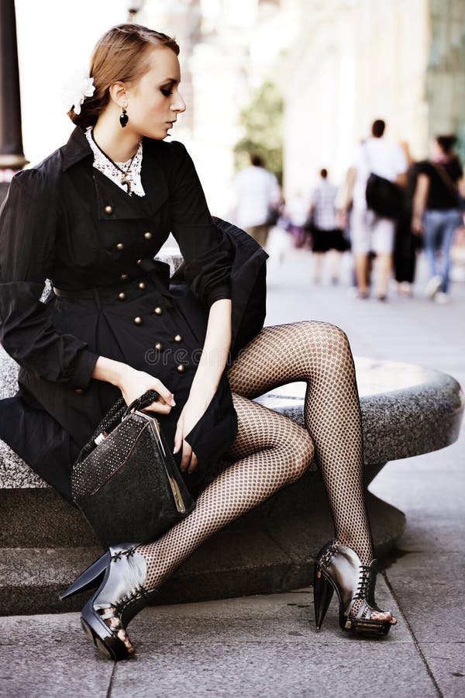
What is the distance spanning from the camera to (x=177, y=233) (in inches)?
119

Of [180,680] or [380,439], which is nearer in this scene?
[180,680]

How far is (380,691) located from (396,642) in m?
0.31

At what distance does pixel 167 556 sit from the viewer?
2635 millimetres

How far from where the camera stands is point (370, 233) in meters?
11.6

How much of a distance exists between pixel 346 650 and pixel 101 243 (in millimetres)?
1241

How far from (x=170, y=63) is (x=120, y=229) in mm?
460

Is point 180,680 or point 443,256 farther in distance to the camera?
point 443,256

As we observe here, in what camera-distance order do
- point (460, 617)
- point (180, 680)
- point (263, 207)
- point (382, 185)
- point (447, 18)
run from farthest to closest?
point (447, 18)
point (263, 207)
point (382, 185)
point (460, 617)
point (180, 680)

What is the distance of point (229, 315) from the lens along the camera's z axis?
295 centimetres

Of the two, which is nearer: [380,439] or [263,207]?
[380,439]

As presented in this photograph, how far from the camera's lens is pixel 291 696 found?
2461mm

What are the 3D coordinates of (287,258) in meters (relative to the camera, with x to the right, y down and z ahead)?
(1.34, -2.21, 25.92)

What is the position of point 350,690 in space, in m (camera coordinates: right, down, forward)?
(0.28, 0.80, 2.49)

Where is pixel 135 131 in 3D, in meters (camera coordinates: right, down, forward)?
(-0.26, -0.59, 2.88)

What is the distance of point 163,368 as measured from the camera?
2795 millimetres

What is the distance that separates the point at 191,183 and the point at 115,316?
47 centimetres

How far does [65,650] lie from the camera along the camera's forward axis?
108 inches

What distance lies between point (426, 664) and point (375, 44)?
3235 cm

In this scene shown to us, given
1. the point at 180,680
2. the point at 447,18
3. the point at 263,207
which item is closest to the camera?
the point at 180,680

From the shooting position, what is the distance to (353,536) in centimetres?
282

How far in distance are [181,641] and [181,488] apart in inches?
18.6

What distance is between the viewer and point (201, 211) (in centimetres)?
305
